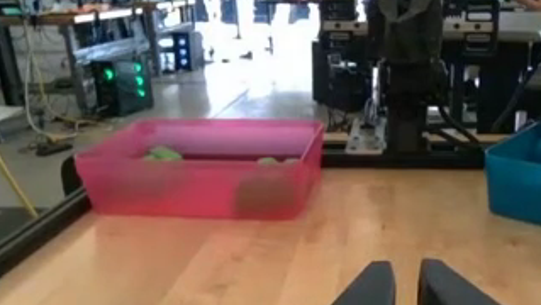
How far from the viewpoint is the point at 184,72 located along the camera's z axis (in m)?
5.41

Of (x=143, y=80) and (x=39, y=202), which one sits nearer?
(x=39, y=202)

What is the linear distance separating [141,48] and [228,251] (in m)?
4.65

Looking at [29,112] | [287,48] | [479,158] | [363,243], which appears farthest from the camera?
[287,48]

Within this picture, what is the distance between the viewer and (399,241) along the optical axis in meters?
0.52

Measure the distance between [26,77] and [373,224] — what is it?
4751 millimetres

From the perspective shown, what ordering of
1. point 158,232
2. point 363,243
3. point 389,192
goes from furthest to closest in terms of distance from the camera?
point 389,192, point 158,232, point 363,243

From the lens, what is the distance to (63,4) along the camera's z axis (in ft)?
15.24

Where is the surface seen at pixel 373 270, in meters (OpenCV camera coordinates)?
(0.019, 0.021, 0.096)

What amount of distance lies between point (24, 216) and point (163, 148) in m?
2.48

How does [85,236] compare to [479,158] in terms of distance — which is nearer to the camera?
[85,236]

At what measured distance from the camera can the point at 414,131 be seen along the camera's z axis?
0.73 meters

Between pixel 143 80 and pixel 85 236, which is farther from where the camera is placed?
pixel 143 80

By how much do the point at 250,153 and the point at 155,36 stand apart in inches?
176.94

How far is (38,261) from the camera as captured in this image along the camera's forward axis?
0.54 m

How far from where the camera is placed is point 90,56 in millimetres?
4746

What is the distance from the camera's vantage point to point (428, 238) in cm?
52.4

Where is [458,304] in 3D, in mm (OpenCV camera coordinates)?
(28, 23, 78)

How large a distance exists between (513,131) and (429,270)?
2.923ft

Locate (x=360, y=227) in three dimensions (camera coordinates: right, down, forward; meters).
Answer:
(0.094, 0.078, 0.558)

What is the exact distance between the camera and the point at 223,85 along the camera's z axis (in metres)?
5.05

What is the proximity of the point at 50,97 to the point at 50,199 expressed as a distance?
2.08 metres

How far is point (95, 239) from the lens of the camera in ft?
1.90
